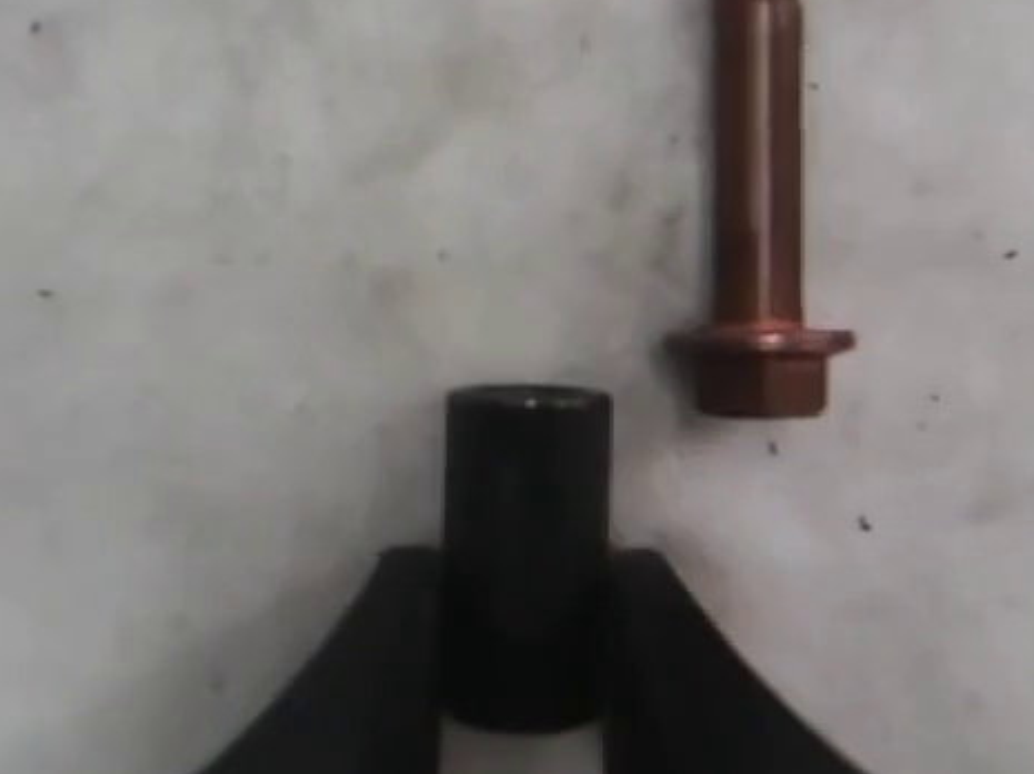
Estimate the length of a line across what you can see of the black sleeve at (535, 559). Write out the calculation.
Actual size ≈ 1.7 cm
Opposite edges: (444, 558), (608, 560)
Apparent size = √((608 - 444)² + (560 - 558)²) = 164 px
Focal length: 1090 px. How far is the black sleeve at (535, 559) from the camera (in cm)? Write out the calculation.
Depth = focal length · actual size / apparent size = 1090 · 1.7 / 164 = 11.3 cm
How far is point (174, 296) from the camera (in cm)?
11.9
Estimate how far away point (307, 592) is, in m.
0.126
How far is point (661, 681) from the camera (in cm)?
8.9
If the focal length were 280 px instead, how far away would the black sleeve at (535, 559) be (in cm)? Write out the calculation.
Depth = focal length · actual size / apparent size = 280 · 1.7 / 164 = 2.9 cm
